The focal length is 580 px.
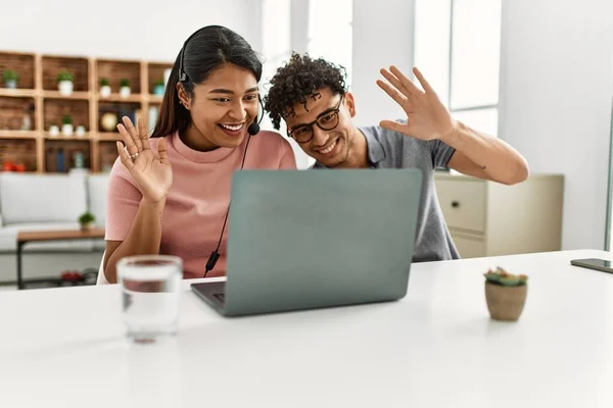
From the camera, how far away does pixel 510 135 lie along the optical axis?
2.96 meters

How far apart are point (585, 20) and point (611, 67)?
26 centimetres

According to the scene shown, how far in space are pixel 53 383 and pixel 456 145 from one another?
114 centimetres

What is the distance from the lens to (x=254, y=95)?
1523 mm

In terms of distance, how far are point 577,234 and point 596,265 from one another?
61.6 inches

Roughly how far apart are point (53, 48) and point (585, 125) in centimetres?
504

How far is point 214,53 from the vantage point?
4.75ft

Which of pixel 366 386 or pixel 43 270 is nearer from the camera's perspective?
pixel 366 386

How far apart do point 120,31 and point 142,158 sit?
5.19m

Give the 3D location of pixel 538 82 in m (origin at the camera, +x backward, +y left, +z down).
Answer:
(-2.78, -1.12, -0.59)

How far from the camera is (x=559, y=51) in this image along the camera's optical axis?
8.73ft

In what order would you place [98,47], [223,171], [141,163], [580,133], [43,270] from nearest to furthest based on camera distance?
[141,163], [223,171], [580,133], [43,270], [98,47]

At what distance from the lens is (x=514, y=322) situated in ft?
2.68

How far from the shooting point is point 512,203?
8.70 ft

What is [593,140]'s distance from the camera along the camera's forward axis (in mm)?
2510

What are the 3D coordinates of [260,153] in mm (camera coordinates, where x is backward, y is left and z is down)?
(-1606, 129, -141)

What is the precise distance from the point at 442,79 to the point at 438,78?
0.14ft

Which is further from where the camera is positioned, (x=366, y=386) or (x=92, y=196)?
(x=92, y=196)

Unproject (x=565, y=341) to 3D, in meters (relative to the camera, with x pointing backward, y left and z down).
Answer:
(-0.74, -0.33, 0.18)

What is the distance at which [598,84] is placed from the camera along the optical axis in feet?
8.10

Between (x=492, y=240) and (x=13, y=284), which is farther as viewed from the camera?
(x=13, y=284)

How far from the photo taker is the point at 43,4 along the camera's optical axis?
5.65 metres

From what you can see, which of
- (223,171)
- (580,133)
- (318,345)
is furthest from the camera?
(580,133)
